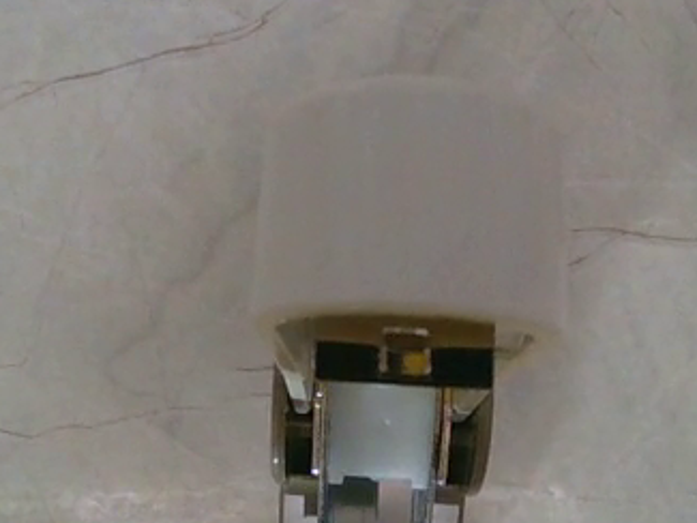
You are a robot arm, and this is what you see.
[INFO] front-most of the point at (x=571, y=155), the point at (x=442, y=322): the point at (x=442, y=322)
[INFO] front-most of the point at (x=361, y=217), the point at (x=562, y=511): the point at (x=361, y=217)
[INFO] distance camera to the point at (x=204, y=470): 132 mm
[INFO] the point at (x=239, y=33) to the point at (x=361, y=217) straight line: 54 mm
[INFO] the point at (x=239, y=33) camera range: 117 mm
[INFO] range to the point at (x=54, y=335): 128 mm
